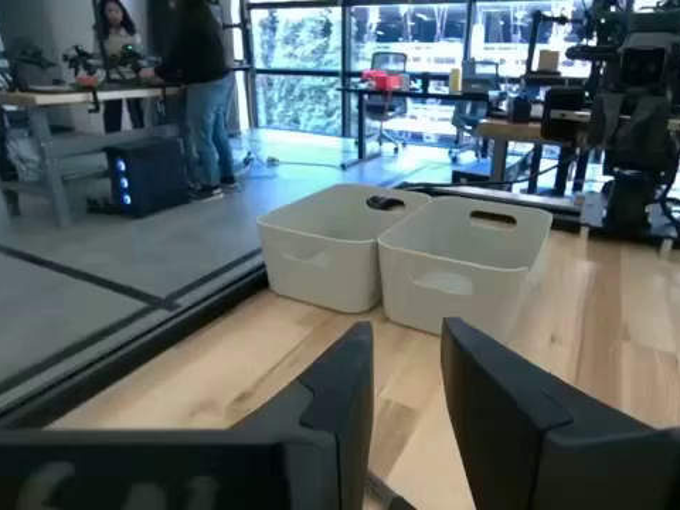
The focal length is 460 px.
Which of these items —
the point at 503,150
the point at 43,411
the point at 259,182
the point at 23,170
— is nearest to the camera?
the point at 43,411

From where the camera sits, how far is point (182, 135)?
3643 millimetres

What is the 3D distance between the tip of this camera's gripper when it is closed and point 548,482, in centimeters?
5.5

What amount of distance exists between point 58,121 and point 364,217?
13.668 feet

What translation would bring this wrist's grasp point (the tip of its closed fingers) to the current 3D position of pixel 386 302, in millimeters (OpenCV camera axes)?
(29, 25, 331)

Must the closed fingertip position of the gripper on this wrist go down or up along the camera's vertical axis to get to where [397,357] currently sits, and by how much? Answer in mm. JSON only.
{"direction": "down", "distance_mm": 69}

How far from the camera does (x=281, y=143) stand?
197.12 inches

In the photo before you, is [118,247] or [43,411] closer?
[43,411]

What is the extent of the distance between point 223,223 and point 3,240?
1.359m

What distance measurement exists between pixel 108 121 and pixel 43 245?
114.8 centimetres

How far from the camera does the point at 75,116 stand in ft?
12.650

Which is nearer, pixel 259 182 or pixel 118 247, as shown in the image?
pixel 118 247

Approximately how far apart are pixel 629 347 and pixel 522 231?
0.176 metres

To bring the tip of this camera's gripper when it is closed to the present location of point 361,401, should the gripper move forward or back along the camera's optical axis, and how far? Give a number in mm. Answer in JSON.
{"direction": "back", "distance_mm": 33}

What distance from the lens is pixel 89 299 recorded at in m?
2.311

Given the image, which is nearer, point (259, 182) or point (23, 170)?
point (23, 170)

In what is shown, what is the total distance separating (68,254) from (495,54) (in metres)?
3.312

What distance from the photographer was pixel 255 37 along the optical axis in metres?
4.620

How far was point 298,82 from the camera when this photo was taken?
4.587 m

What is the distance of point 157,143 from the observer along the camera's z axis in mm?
3447

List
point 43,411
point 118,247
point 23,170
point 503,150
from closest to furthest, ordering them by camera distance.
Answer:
point 43,411 < point 503,150 < point 118,247 < point 23,170

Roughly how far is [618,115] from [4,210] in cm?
420.4

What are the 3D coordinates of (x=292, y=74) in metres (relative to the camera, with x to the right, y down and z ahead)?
(-0.465, -1.791, 4.594)

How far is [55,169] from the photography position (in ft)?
10.360

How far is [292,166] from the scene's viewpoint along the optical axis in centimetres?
488.0

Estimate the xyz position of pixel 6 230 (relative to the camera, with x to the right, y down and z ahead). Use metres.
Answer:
(-2.261, -0.167, 3.210)

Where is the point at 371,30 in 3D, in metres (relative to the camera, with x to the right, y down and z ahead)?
(0.280, -1.942, 3.966)
